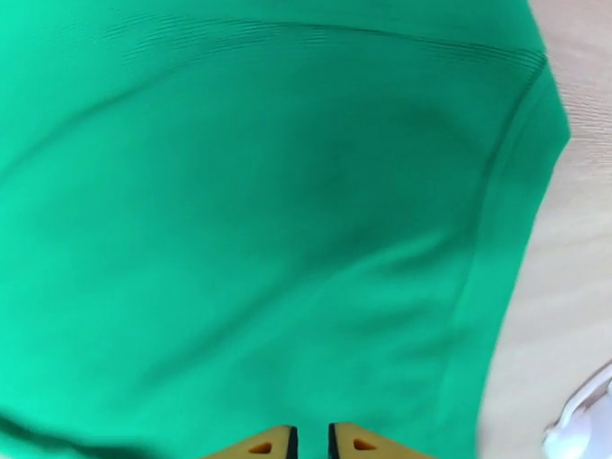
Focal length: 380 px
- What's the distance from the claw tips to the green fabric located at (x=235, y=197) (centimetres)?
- About 7.9 centimetres.
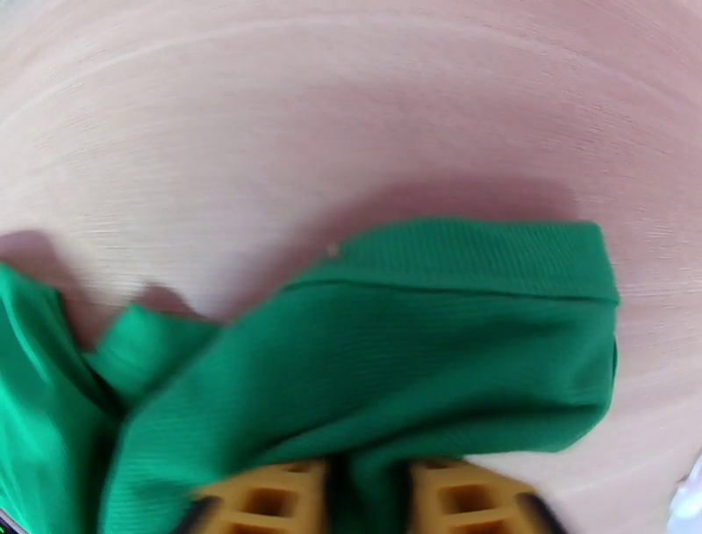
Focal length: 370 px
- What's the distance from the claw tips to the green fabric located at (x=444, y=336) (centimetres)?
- About 3.9 centimetres.
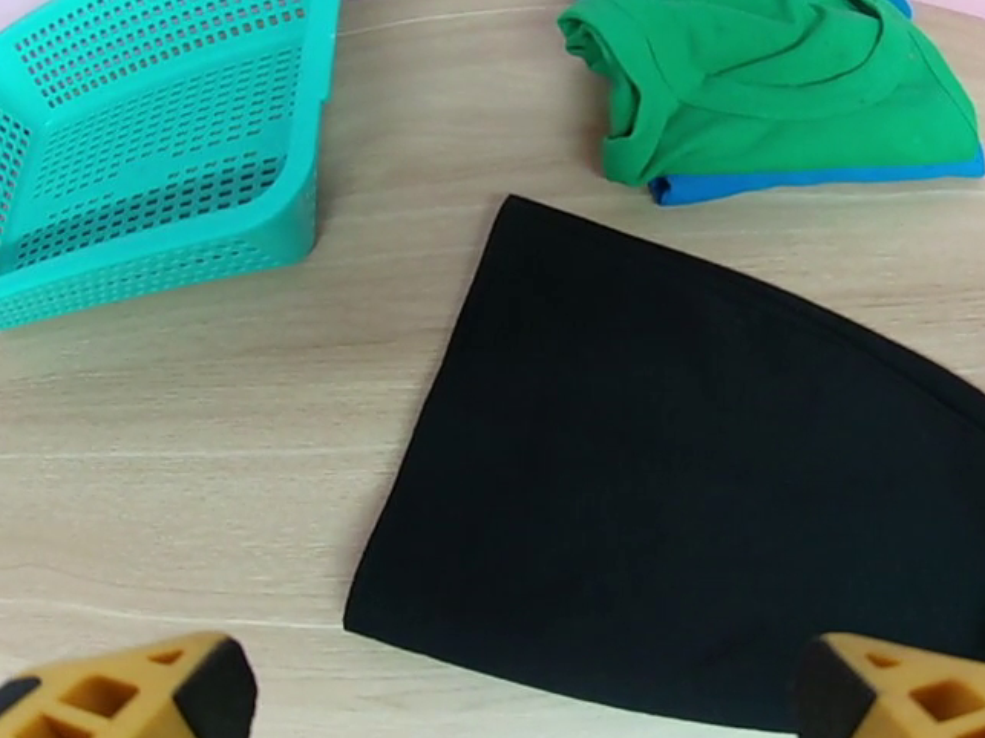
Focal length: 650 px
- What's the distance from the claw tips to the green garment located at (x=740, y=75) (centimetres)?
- About 31.9 centimetres.
